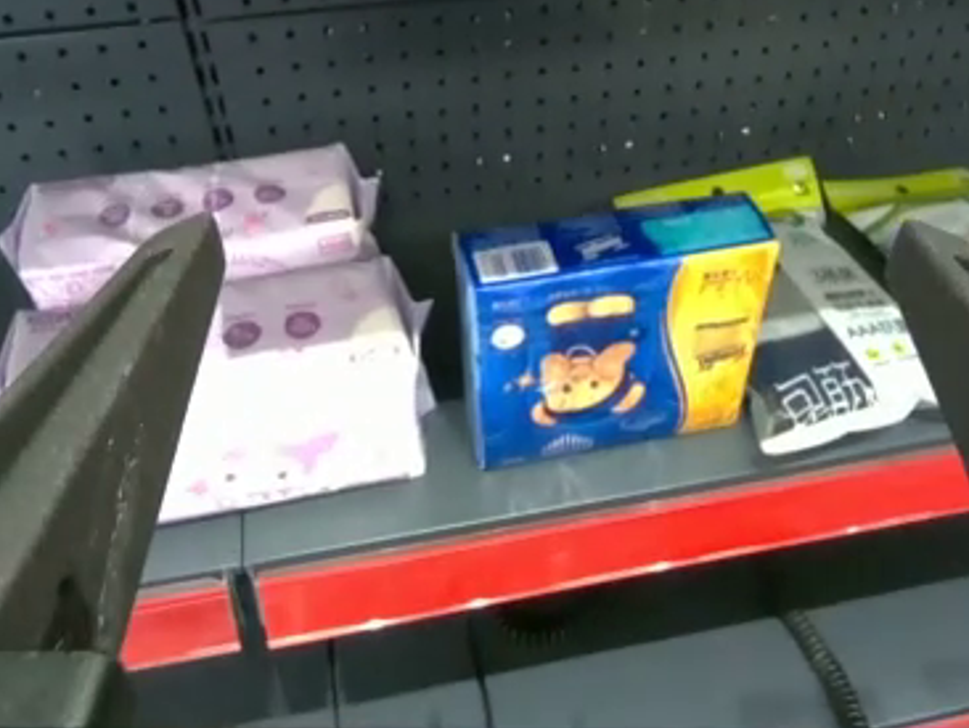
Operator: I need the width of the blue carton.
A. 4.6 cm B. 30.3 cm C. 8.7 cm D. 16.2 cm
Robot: D
